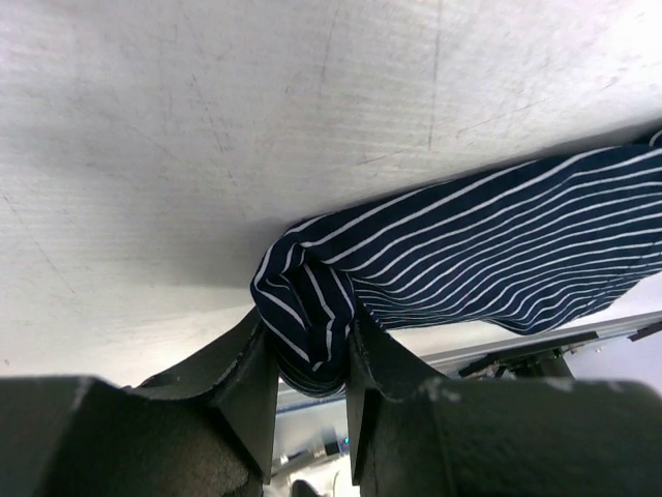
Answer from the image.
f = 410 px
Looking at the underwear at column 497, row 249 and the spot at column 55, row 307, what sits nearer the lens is the spot at column 55, row 307.
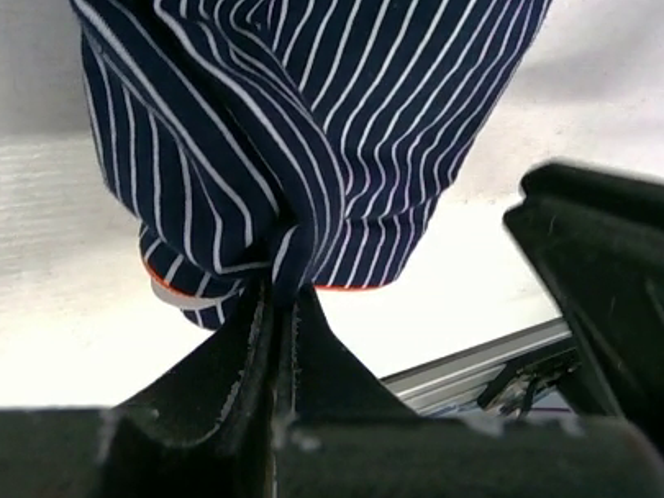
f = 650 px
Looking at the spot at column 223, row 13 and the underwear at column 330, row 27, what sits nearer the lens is the spot at column 223, row 13.
